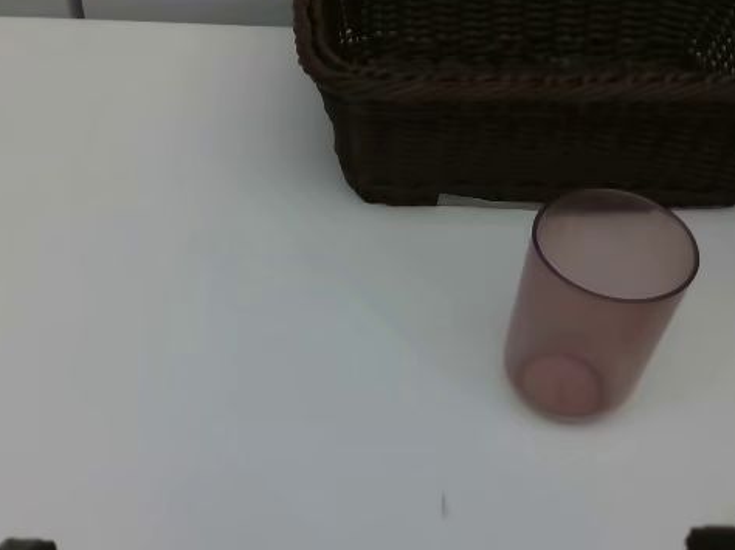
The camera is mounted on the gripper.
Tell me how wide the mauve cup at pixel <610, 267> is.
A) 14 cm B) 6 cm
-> B) 6 cm
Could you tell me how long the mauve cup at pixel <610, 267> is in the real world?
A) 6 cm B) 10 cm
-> B) 10 cm
